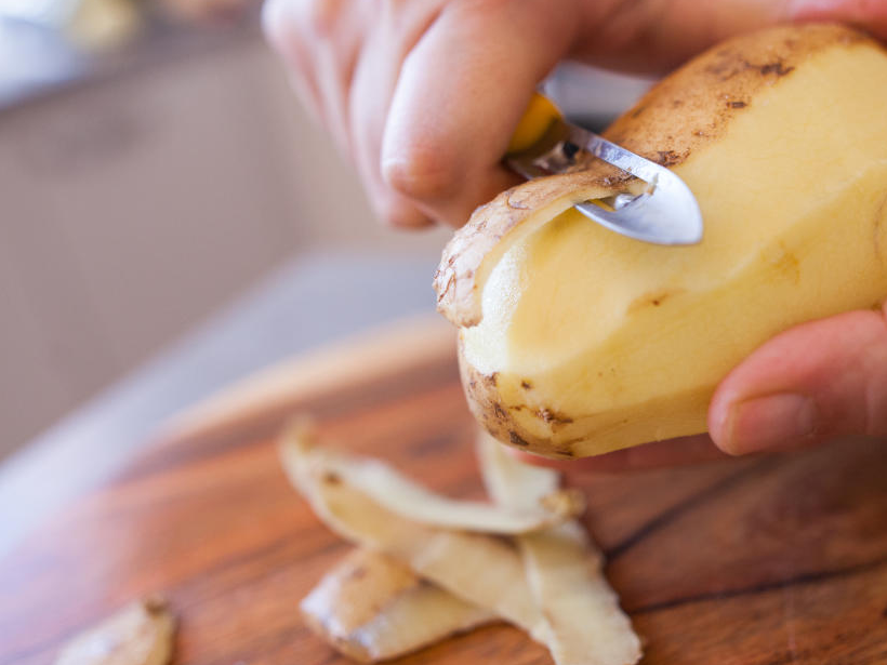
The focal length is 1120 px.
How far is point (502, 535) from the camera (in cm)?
30.1
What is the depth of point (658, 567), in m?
0.290
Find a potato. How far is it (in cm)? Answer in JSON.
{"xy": [759, 266], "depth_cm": 22.8}
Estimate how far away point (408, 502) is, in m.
0.305
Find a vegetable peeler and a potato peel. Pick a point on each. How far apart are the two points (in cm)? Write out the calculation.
Vegetable peeler: at (616, 211), depth ≈ 22.5 cm
Potato peel: at (442, 506), depth ≈ 30.3 cm
Offset in the image plane ≈ 8.7 cm
Depth offset = 30.3 − 22.5 = 7.8 cm
Distance = √(offset in the image plane² + depth offset²) = √(8.7² + 7.8²) = 11.7 cm
